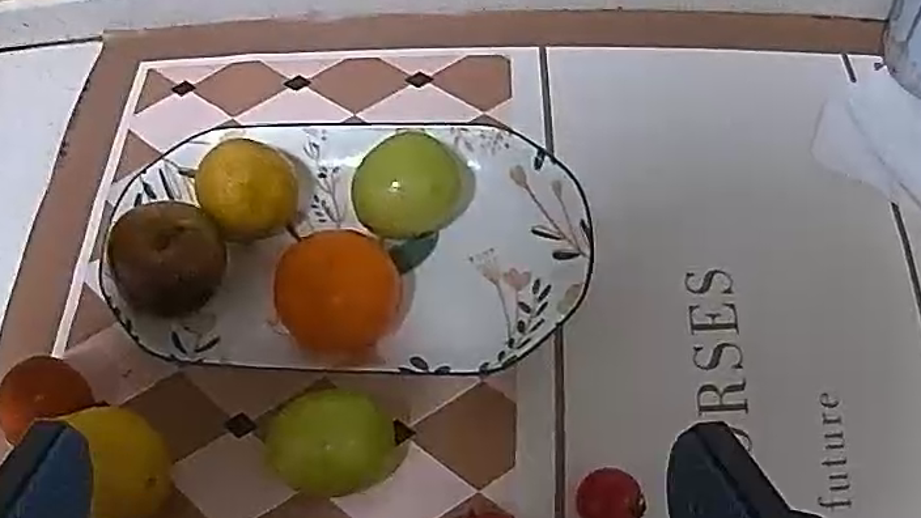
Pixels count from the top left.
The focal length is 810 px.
If the robot picked up the white tissue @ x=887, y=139, it would carry it to the lemon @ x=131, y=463 by moving it to the left in the frame.
If the robot picked up the floral oval plate @ x=495, y=287, it would carry it to the green apple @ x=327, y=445 by moving it to the left in the frame.
The vertical direction in the picture that takes the floral oval plate @ x=495, y=287 to the green apple is down.
The green apple is the target; the vertical direction the white tissue needs to travel in the image is down.
Looking at the image, the white tissue is positioned relative to the lemon in this vertical direction: up.
